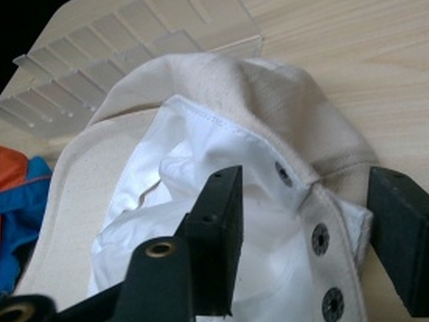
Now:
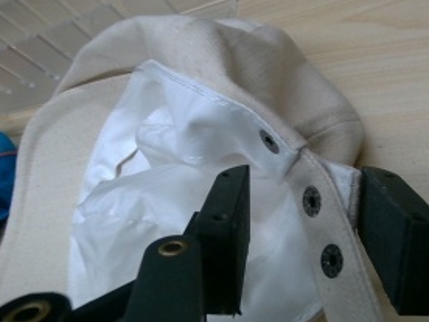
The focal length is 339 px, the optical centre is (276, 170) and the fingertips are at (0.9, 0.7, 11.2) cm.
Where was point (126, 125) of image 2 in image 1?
[151, 156]
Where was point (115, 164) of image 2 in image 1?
[139, 193]
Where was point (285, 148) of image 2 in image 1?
[297, 182]
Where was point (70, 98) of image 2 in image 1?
[102, 129]
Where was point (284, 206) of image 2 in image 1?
[295, 241]
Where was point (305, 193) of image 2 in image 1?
[315, 230]
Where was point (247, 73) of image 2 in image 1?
[266, 107]
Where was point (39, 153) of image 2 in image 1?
[70, 179]
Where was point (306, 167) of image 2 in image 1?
[317, 203]
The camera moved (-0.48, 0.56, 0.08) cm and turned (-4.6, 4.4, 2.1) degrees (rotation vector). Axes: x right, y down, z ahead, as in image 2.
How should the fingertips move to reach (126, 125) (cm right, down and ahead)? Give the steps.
Match in image 1: (151, 156)
Lens distortion: small
With the camera's turn undone = (151, 156) rotated by (4.6, -4.4, -2.1) degrees = (119, 133)
Shift in y = 133 − 125 = 8 px, too small to triangulate
Depth ≈ 22.2 cm
Right of the camera = (x − centre x) × depth / focal length = (126 − 276) × 22.2 / 339 = -9.8 cm
Down from the camera = (y − centre y) × depth / focal length = (125 − 170) × 22.2 / 339 = -2.9 cm
Offset = (right, down, depth) − fingertips = (-9.8, -2.9, 22.2) − (0.9, 0.7, 11.2) = (-10.7, -3.6, 11.0) cm
Would closing now pinch that exact spot? no
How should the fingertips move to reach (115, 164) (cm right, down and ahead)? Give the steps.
Match in image 1: (139, 193)
Lens distortion: small
With the camera's turn undone = (139, 193) rotated by (4.6, -4.4, -2.1) degrees = (109, 172)
Shift in y = 172 − 164 = 8 px, too small to triangulate
Depth ≈ 22.8 cm
Right of the camera = (x − centre x) × depth / focal length = (115 − 276) × 22.8 / 339 = -10.8 cm
Down from the camera = (y − centre y) × depth / focal length = (164 − 170) × 22.8 / 339 = -0.4 cm
Offset = (right, down, depth) − fingertips = (-10.8, -0.4, 22.8) − (0.9, 0.7, 11.2) = (-11.7, -1.1, 11.6) cm
Would closing now pinch that exact spot? no
